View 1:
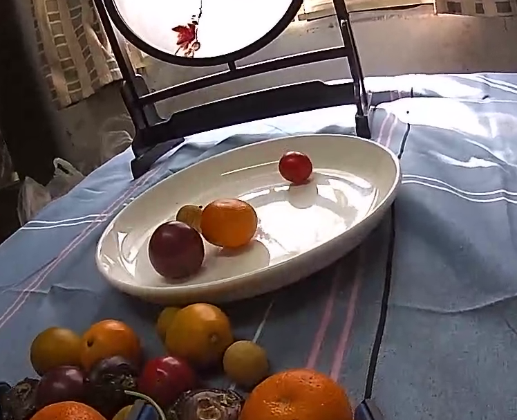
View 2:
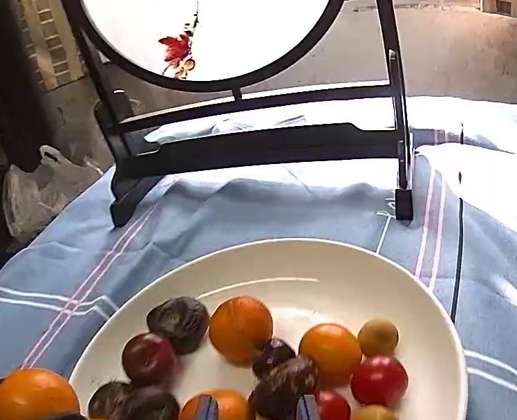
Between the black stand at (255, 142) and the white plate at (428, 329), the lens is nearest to the white plate.
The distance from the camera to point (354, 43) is 41.2 inches.
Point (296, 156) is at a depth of 18.5 inches.
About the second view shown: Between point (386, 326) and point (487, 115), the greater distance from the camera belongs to point (487, 115).
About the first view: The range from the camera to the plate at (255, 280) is 9.2 inches.
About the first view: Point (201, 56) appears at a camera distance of 23.6 inches.
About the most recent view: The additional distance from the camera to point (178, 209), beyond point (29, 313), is 3.4 inches.
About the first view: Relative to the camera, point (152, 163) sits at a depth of 26.5 inches.
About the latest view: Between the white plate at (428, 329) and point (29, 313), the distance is 15.2 inches.
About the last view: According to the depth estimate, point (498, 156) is 17.4 inches from the camera.
